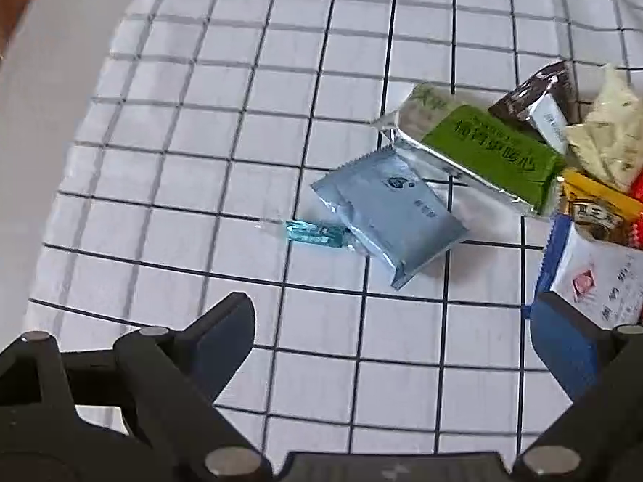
Prompt: I need the length of the green packet located at <453, 135>.
(1) 11.0 centimeters
(2) 21.4 centimeters
Response: 1

Prompt: Determine the distance from the pale blue packet located at <377, 194> to the green packet located at <453, 135>.
(1) 6.1 centimeters
(2) 2.5 centimeters
(3) 3.9 centimeters
(4) 1.6 centimeters
Response: 1

Prompt: Camera distance of the pale blue packet located at <377, 194>?
(1) 31.8 centimeters
(2) 62.4 centimeters
Response: 1

